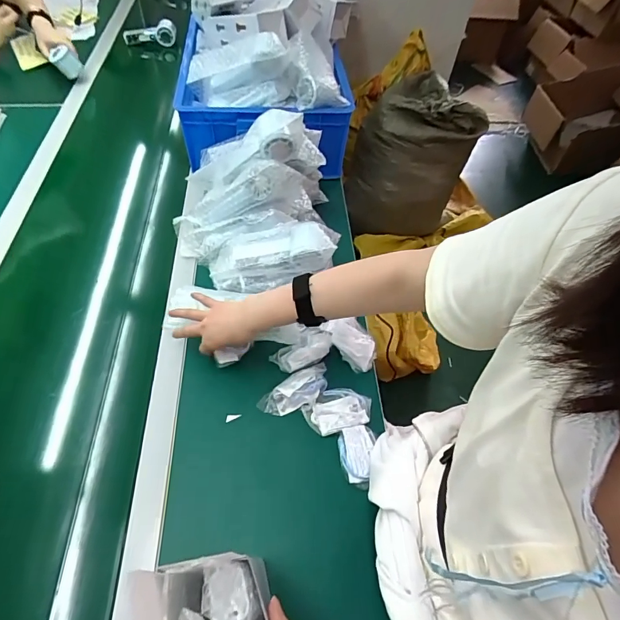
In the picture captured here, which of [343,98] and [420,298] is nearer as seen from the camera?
[420,298]

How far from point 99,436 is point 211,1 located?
87.7 cm

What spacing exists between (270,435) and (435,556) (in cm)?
27.6

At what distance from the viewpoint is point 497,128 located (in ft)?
7.706

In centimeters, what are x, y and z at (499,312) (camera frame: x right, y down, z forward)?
(13.2, 0.1, 27.8)

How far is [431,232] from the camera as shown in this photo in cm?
178.6

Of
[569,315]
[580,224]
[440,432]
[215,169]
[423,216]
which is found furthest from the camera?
[423,216]

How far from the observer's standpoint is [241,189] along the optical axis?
639mm

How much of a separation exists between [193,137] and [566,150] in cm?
199.2

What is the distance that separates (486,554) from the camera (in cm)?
26.3

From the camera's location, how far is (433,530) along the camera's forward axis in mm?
377

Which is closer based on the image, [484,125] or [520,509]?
[520,509]

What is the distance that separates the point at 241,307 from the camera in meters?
0.542

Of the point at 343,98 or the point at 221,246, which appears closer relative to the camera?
the point at 221,246

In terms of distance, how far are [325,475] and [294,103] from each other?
0.666 m

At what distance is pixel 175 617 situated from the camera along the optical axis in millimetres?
293

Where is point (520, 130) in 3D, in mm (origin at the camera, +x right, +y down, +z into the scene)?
(1261, -1075, 2392)

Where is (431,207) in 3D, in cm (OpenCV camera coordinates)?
(51.9, -44.0, 171.1)

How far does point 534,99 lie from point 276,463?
213.2 centimetres

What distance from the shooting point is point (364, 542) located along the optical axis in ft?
1.688

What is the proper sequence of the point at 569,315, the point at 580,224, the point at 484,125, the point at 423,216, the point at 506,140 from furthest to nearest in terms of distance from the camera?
the point at 506,140 → the point at 423,216 → the point at 484,125 → the point at 580,224 → the point at 569,315

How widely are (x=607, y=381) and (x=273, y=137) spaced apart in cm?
55.9

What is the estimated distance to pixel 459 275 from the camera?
1.004 ft
